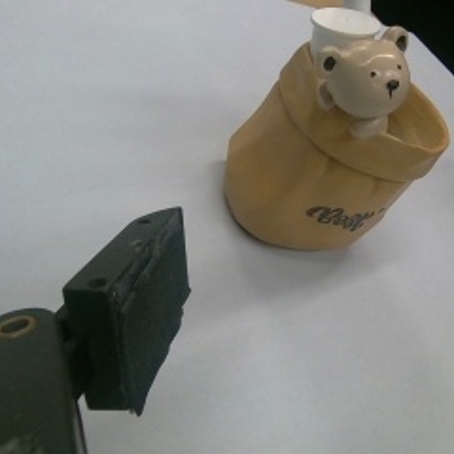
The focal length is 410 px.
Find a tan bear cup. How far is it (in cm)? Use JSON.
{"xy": [341, 139], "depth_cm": 15.2}
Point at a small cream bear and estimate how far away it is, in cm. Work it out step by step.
Location: (364, 70)
Edge pixels: (360, 39), (369, 135)
Size in pixels = √((369 - 360)² + (135 - 39)²) = 96 px
Real size ≈ 3.2 cm
Depth = focal length · real size / size in pixels = 410 · 3.2 / 96 = 13.7 cm
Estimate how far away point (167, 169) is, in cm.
19.6
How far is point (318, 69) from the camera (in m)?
0.134
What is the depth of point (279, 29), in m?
0.362
